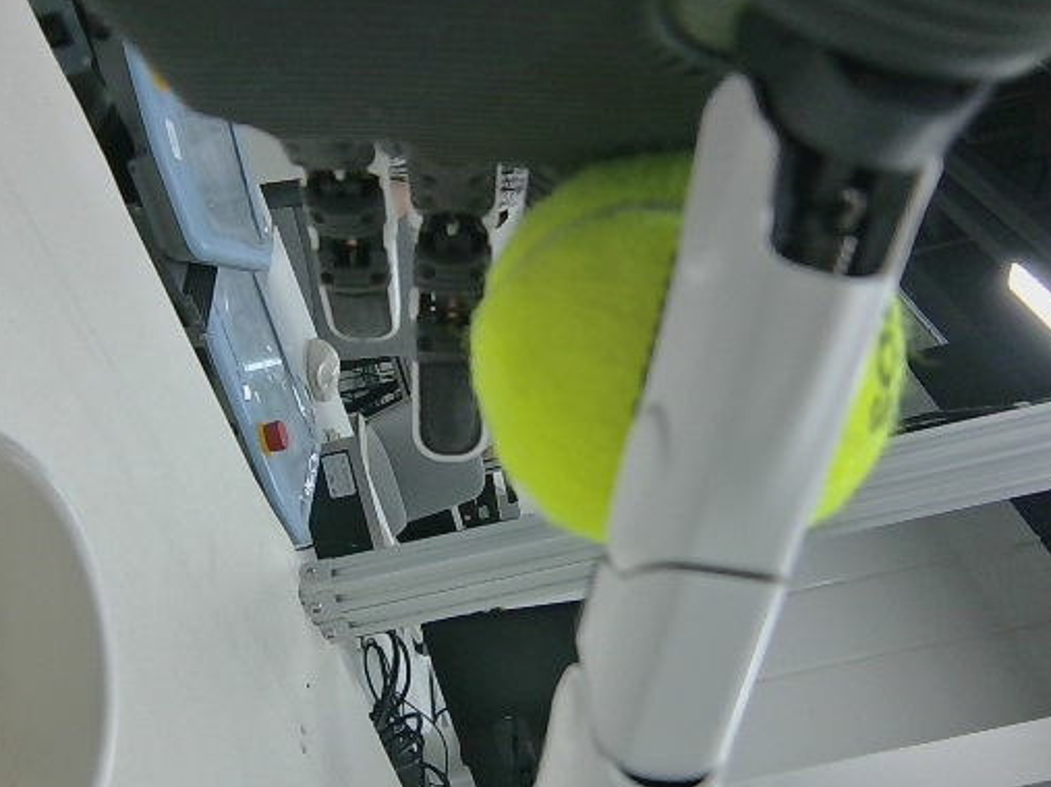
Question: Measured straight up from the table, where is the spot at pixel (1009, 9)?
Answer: Measured up from the table, the spot at pixel (1009, 9) is at 0.239 metres.

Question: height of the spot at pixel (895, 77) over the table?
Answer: The spot at pixel (895, 77) is 0.233 metres above the table.

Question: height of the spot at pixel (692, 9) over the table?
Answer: The spot at pixel (692, 9) is 0.223 metres above the table.

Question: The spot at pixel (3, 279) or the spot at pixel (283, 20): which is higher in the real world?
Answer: Of the spot at pixel (3, 279) and the spot at pixel (283, 20), the spot at pixel (283, 20) is higher.

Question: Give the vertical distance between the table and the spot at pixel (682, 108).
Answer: Relative to the table, the height of the spot at pixel (682, 108) is 0.224 metres.

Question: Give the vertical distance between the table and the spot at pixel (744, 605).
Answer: The spot at pixel (744, 605) is 0.219 metres above the table.

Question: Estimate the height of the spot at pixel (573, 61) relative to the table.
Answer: Measured up from the table, the spot at pixel (573, 61) is at 0.214 metres.

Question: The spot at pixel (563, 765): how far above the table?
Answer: The spot at pixel (563, 765) is 0.198 metres above the table.

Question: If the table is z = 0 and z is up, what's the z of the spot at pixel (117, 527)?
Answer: Measured up from the table, the spot at pixel (117, 527) is at 0.000 metres.

